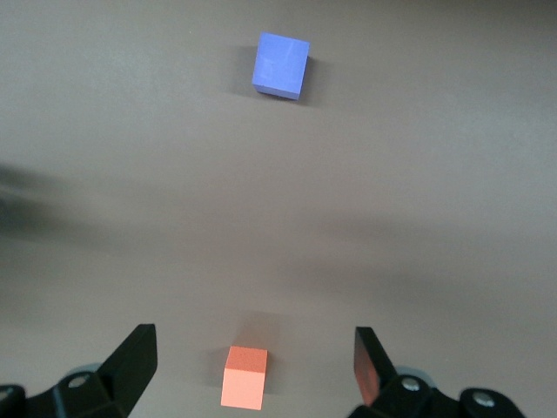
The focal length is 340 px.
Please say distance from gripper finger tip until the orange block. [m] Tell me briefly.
Approximately 0.387 m.
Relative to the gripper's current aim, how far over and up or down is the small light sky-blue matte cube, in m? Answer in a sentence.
0.014 m to the right and 0.213 m up should do it.
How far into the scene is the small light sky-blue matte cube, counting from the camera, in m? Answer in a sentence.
It's about 0.403 m away.
